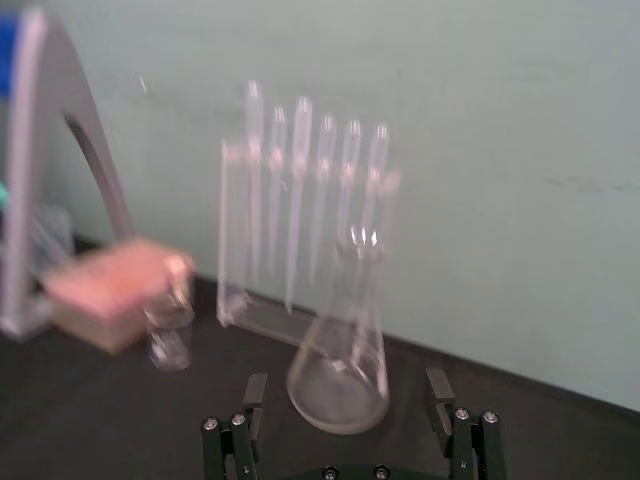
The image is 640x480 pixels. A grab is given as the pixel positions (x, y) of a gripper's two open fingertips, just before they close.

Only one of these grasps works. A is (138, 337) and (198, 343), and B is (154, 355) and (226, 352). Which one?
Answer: A

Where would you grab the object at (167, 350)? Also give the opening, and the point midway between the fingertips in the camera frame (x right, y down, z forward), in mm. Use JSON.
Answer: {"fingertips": [[134, 342], [204, 333]], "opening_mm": 61, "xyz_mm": [-141, 85, 363]}

